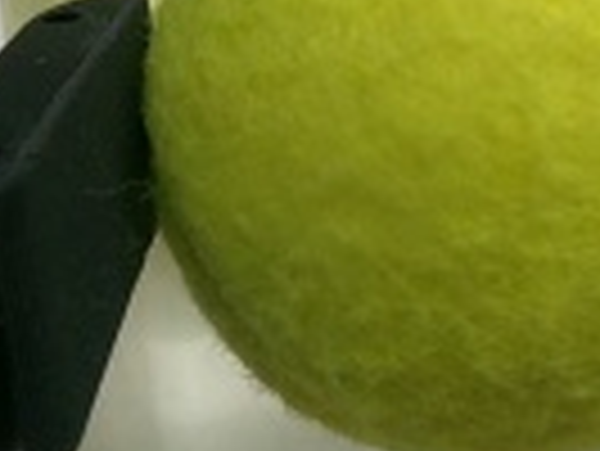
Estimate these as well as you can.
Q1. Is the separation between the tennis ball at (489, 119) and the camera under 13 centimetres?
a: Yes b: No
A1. a

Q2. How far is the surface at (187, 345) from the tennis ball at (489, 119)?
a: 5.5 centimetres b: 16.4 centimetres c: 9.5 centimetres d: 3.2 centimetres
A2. b

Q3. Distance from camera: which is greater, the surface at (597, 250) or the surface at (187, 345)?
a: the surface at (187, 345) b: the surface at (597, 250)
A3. a

